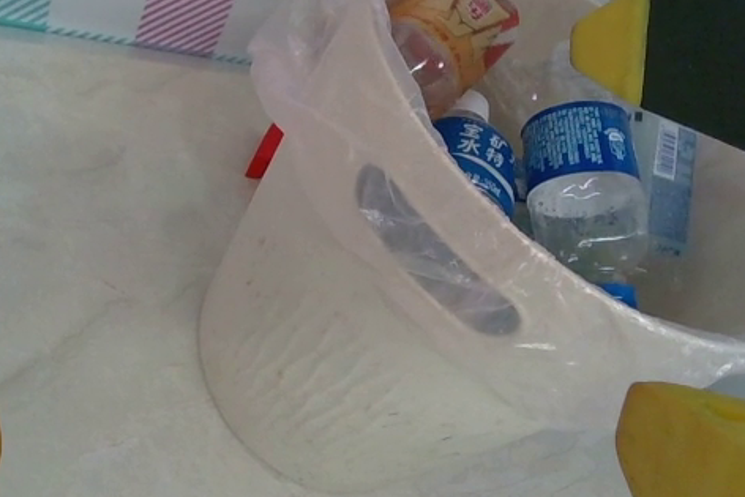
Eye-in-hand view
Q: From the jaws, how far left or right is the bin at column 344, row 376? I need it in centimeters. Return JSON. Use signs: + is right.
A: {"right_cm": 2.2}
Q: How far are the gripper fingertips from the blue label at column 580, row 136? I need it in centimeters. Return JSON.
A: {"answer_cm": 26.5}
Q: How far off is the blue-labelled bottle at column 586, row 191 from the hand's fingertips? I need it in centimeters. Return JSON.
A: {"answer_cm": 25.5}
